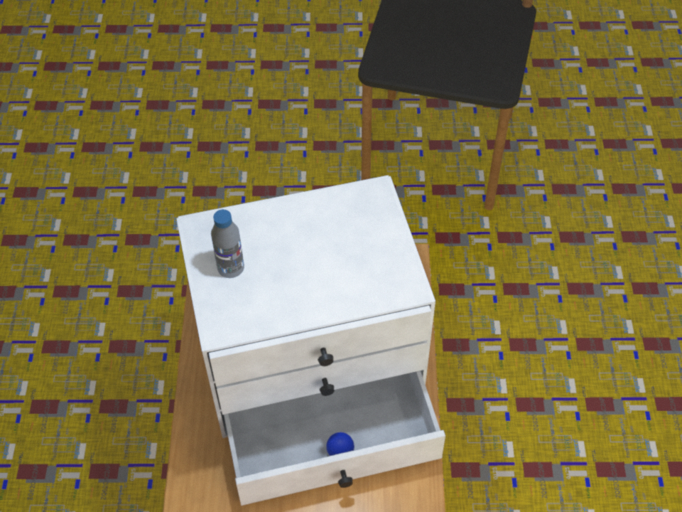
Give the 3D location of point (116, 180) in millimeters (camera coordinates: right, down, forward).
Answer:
(-693, -231, 3131)

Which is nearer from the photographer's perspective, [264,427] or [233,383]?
[233,383]

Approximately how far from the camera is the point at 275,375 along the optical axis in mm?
1789

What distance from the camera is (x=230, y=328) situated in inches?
67.35

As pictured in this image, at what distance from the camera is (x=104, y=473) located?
256.7 centimetres

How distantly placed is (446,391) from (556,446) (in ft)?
1.033

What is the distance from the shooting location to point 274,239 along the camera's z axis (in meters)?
1.819

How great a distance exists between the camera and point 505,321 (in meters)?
2.821

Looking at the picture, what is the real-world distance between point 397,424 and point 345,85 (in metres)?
1.668

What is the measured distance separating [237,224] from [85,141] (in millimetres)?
1552

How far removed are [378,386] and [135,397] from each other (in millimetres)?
935

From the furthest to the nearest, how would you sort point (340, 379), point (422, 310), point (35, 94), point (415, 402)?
point (35, 94)
point (415, 402)
point (340, 379)
point (422, 310)

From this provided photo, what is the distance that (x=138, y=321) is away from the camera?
283.3 centimetres

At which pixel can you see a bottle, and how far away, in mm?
(226,244), 1692 mm

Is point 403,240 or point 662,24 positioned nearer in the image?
point 403,240

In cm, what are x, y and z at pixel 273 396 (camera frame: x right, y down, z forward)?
(-12.3, 25.4, 184.3)

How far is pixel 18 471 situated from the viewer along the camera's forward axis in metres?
2.574

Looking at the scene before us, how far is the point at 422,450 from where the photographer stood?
6.108 feet
